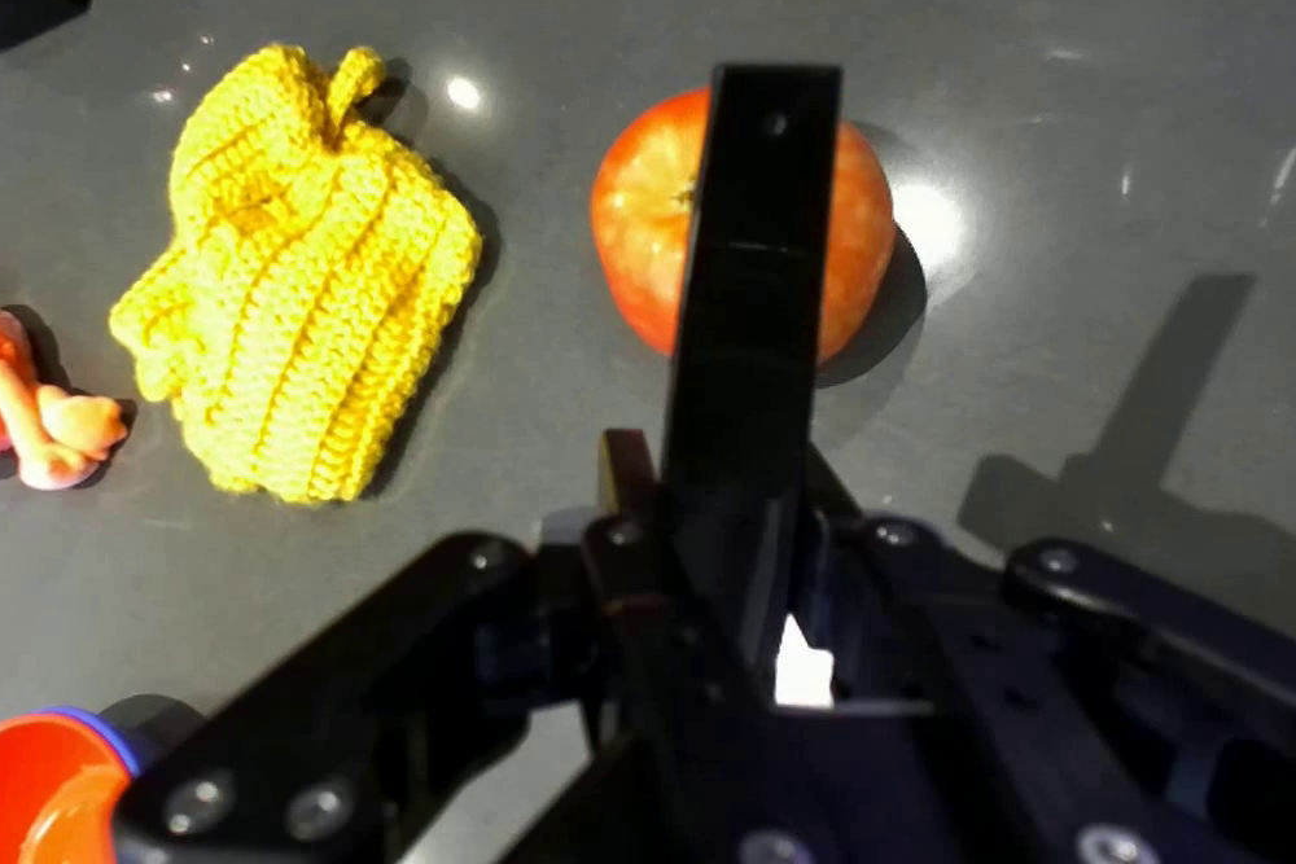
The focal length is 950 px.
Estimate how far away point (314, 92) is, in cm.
40.7
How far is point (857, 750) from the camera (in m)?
0.091
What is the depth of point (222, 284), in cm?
38.6
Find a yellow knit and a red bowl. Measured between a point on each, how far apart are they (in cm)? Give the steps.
Yellow knit: pixel (276, 324), depth ≈ 37.3 cm
Red bowl: pixel (17, 807), depth ≈ 42.1 cm
Offset in the image plane ≈ 24.7 cm
Depth offset = 42.1 − 37.3 = 4.8 cm
Straight-line distance = √(offset in the image plane² + depth offset²) = √(24.7² + 4.8²) = 25.2 cm
